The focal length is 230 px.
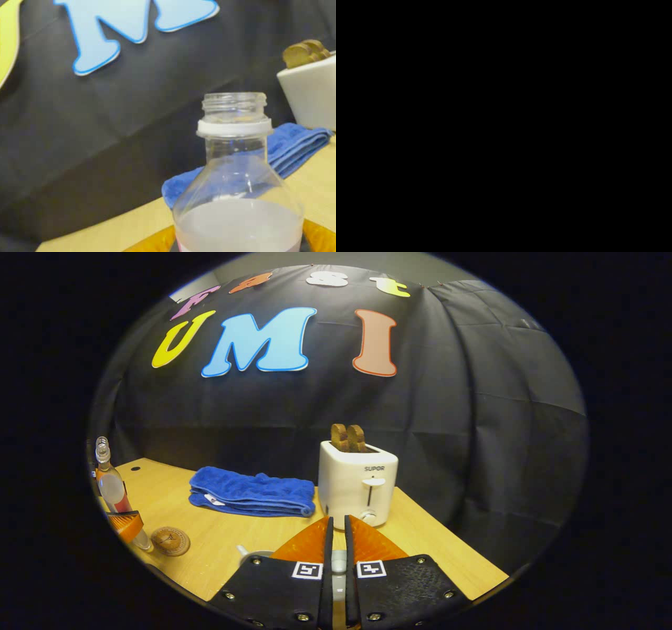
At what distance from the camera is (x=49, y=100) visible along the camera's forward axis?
53.6cm

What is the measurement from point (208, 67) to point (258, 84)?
12.9cm

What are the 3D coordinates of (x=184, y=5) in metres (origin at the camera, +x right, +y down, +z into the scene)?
(0.020, -0.336, 0.487)

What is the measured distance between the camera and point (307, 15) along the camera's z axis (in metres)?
0.471

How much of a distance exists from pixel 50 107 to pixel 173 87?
331 millimetres

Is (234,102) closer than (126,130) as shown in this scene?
Yes

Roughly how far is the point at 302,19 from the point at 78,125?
2.196 feet

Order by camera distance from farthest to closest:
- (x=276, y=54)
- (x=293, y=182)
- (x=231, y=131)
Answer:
(x=276, y=54) > (x=293, y=182) > (x=231, y=131)

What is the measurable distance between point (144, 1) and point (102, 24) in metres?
0.122

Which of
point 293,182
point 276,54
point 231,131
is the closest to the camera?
point 231,131

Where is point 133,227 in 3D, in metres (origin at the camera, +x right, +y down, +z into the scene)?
(-0.092, 0.255, 0.463)

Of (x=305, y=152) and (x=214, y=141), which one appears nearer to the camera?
(x=214, y=141)

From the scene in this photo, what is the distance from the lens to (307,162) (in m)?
0.355

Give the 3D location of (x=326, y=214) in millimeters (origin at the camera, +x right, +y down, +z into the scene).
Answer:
(192, 133, 214)

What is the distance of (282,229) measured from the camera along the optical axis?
0.076 metres

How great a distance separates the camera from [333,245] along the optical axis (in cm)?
7.4

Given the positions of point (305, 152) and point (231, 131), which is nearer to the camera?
point (231, 131)

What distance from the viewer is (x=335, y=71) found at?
321 millimetres

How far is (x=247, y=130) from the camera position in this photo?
0.286 feet

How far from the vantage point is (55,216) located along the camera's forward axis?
57.0 cm

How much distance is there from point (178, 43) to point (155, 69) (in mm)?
87

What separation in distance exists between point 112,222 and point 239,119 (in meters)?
0.562

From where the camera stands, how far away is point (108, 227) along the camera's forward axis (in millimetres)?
524
